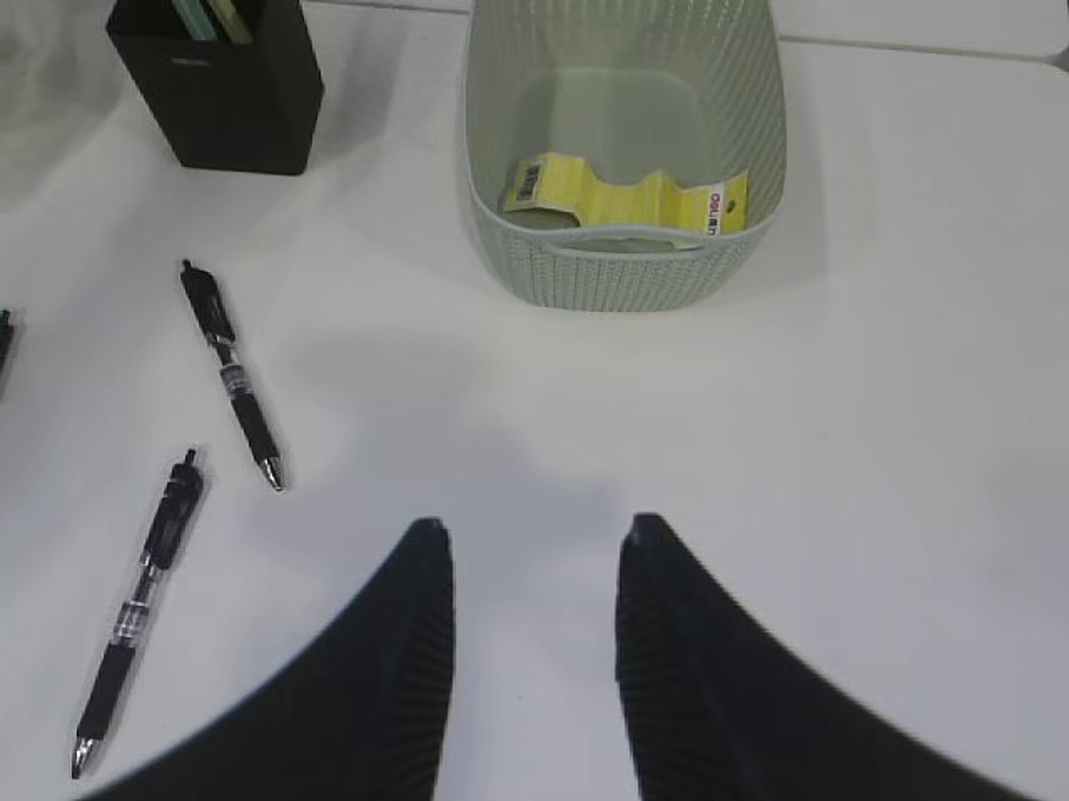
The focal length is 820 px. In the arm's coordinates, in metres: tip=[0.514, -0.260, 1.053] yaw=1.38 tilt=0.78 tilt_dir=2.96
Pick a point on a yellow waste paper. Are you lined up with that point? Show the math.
Yellow waste paper: at (625, 196)
Where the gripper would land if lowered straight down: (525, 629)
Gap right in the image ~ 0.059 m
Gap up in the image ~ 0.241 m
Image right, in the arm's axes = (cos(yaw), sin(yaw)) = (cos(1.38), sin(1.38)) = (0.190, 0.982)
Image up, in the arm's axes = (-sin(yaw), cos(yaw)) = (-0.982, 0.190)
Move = gap right * image right + gap up * image up = 0.059 * (0.190, 0.982) + 0.241 * (-0.982, 0.190) = (-0.225, 0.104) m
Target = tip + move = (0.514, -0.260) + (-0.225, 0.104) = (0.289, -0.156) m
Distance to move = sqrt((-0.225)**2 + 0.104**2) = 0.248 m
Lined up (within 0.02 m)? 0.248 >= 0.02, so no
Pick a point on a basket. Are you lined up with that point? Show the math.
Basket: at (625, 149)
Where the gripper would land if lowered straight down: (525, 629)
Gap right in the image ~ 0.062 m
Gap up in the image ~ 0.279 m
Image right, in the arm's axes = (cos(yaw), sin(yaw)) = (cos(1.38), sin(1.38)) = (0.190, 0.982)
Image up, in the arm's axes = (-sin(yaw), cos(yaw)) = (-0.982, 0.190)
Move = gap right * image right + gap up * image up = 0.062 * (0.190, 0.982) + 0.279 * (-0.982, 0.190) = (-0.262, 0.114) m
Target = tip + move = (0.514, -0.260) + (-0.262, 0.114) = (0.252, -0.146) m
Distance to move = sqrt((-0.262)**2 + 0.114**2) = 0.286 m
Lined up (within 0.02 m)? 0.286 >= 0.02, so no
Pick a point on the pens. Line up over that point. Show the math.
Pens: at (142, 611)
Where the gripper would land if lowered straight down: (525, 629)
Gap right in the image ~ -0.172 m
Gap up in the image ~ 0.011 m
Image right, in the arm's axes = (cos(yaw), sin(yaw)) = (cos(1.38), sin(1.38)) = (0.190, 0.982)
Image up, in the arm's axes = (-sin(yaw), cos(yaw)) = (-0.982, 0.190)
Move = gap right * image right + gap up * image up = -0.172 * (0.190, 0.982) + 0.011 * (-0.982, 0.190) = (-0.043, -0.167) m
Target = tip + move = (0.514, -0.260) + (-0.043, -0.167) = (0.471, -0.427) m
Distance to move = sqrt((-0.043)**2 + (-0.167)**2) = 0.172 m
Lined up to begin with (within 0.02 m)? 0.172 >= 0.02, so no
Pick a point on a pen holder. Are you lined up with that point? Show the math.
Pen holder: at (217, 85)
Where the gripper would land if lowered straight down: (525, 629)
Gap right in the image ~ -0.157 m
Gap up in the image ~ 0.267 m
Image right, in the arm's axes = (cos(yaw), sin(yaw)) = (cos(1.38), sin(1.38)) = (0.190, 0.982)
Image up, in the arm's axes = (-sin(yaw), cos(yaw)) = (-0.982, 0.190)
Move = gap right * image right + gap up * image up = -0.157 * (0.190, 0.982) + 0.267 * (-0.982, 0.190) = (-0.292, -0.103) m
Target = tip + move = (0.514, -0.260) + (-0.292, -0.103) = (0.222, -0.363) m
Distance to move = sqrt((-0.292)**2 + (-0.103)**2) = 0.310 m
Lined up (within 0.02 m)? 0.310 >= 0.02, so no
